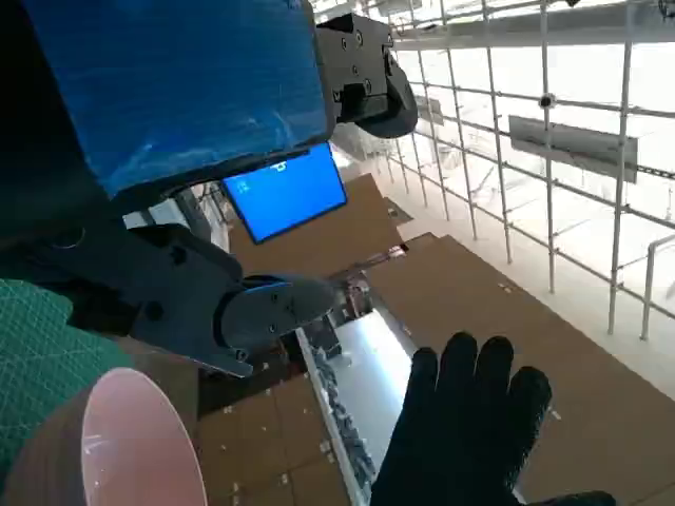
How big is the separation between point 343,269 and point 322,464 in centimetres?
183.2

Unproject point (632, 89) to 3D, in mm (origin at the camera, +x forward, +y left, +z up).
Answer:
(2649, -1916, 1079)

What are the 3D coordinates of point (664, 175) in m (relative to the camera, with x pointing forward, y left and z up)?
(2.637, -2.118, 0.517)

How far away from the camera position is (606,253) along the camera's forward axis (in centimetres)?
320.7

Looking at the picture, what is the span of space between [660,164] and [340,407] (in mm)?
2601

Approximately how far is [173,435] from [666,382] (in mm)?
3090

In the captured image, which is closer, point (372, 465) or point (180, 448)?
point (180, 448)

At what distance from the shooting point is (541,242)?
3707 mm

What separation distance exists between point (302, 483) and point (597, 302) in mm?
2630

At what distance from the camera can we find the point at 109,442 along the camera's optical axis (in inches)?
13.97

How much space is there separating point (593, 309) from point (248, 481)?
2766mm

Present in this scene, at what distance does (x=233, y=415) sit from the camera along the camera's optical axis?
8.594 ft

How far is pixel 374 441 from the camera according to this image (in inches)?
95.80

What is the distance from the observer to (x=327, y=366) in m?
3.00

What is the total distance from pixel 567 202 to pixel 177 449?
3.77m

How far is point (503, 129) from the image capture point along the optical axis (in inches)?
150.80

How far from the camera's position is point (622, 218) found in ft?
9.95

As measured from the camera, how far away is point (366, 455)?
7.664 feet

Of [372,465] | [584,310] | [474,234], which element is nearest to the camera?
[372,465]

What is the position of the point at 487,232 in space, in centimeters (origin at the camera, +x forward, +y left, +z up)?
(434.2, -159.4, 24.5)

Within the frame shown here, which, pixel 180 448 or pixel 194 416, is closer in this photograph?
pixel 180 448

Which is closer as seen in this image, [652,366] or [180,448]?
[180,448]

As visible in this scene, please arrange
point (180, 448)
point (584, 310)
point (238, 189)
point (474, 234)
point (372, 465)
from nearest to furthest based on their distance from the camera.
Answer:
point (180, 448)
point (238, 189)
point (372, 465)
point (584, 310)
point (474, 234)
